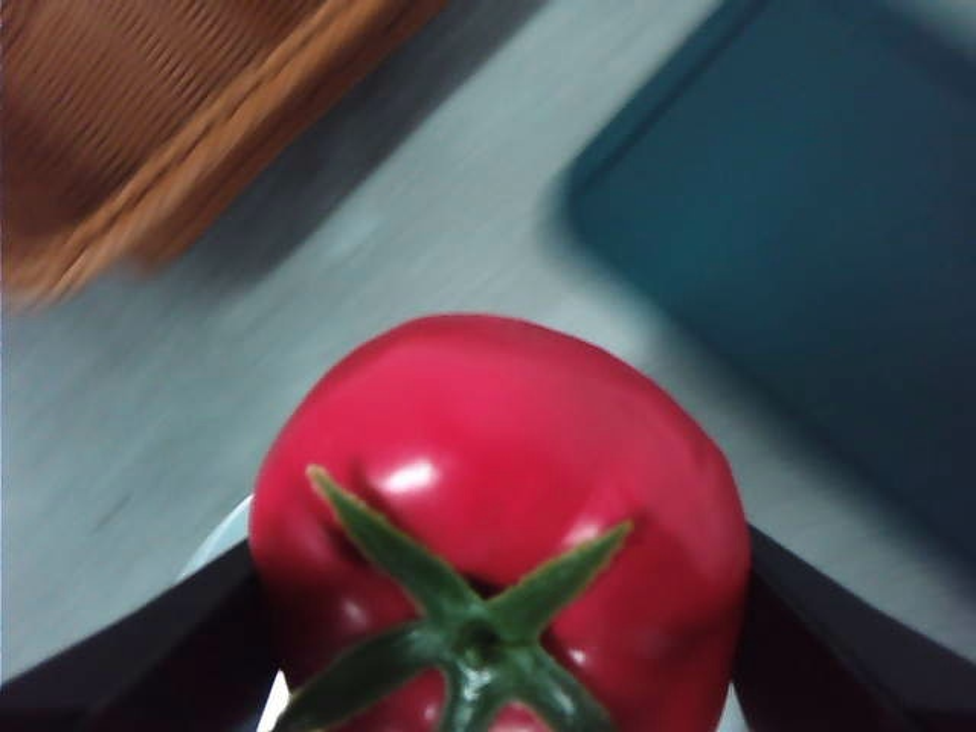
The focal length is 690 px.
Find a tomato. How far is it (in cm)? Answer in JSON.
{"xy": [504, 441], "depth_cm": 8.4}
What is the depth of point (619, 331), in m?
0.253
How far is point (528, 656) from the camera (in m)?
0.080
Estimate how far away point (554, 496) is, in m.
0.082
